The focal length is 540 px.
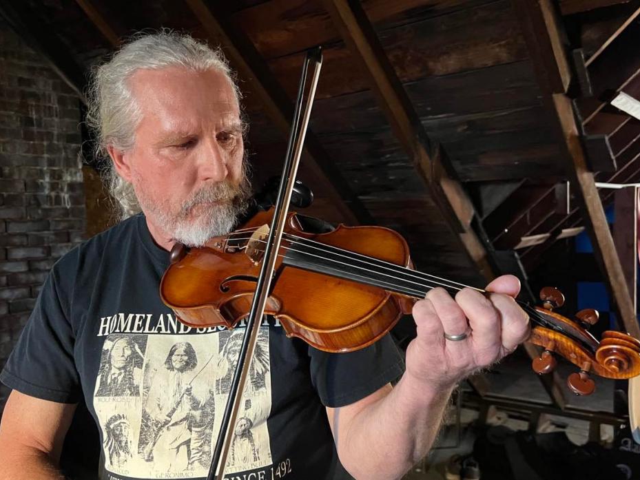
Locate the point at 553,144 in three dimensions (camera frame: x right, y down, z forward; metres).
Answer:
(0.91, -0.37, 2.08)

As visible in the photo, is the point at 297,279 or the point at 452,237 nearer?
the point at 297,279

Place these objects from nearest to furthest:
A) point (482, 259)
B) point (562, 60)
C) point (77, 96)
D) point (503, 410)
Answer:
point (562, 60) < point (482, 259) < point (77, 96) < point (503, 410)

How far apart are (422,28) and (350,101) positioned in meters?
0.45

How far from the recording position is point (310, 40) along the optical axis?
7.00 ft

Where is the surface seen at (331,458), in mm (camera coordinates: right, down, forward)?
(24, 467, 1148)

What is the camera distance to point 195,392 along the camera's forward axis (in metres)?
1.08

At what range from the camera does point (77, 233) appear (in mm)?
3215

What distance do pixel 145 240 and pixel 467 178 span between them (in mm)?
1579

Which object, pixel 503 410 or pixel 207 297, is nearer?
pixel 207 297

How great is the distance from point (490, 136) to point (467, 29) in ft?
1.55

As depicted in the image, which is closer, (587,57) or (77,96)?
(587,57)

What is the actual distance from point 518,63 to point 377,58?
19.4 inches

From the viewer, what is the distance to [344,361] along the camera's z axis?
1.04m

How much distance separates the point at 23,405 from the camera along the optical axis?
46.9 inches

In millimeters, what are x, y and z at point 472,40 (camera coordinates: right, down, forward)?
(534, -698, 1878)

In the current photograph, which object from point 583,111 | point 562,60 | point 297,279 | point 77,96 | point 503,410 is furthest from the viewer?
point 503,410

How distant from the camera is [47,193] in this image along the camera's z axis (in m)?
3.07

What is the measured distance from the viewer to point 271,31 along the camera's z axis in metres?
2.18

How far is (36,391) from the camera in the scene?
118 centimetres

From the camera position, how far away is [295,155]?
3.30ft

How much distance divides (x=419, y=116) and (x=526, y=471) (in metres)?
2.21

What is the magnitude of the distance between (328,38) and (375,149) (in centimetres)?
54
